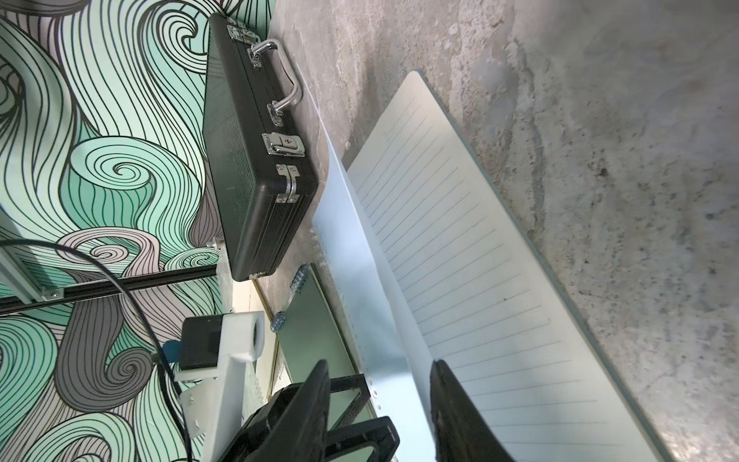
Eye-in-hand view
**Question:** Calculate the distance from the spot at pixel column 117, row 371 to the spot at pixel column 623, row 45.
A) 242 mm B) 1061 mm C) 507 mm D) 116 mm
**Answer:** B

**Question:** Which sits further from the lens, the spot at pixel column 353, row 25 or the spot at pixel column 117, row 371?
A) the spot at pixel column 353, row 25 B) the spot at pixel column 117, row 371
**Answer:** B

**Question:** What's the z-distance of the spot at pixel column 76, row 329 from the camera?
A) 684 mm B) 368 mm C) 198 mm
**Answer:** A

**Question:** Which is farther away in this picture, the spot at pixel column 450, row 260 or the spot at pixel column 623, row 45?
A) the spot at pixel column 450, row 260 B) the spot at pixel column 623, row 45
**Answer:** A

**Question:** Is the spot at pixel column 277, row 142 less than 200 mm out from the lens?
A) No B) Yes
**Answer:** A

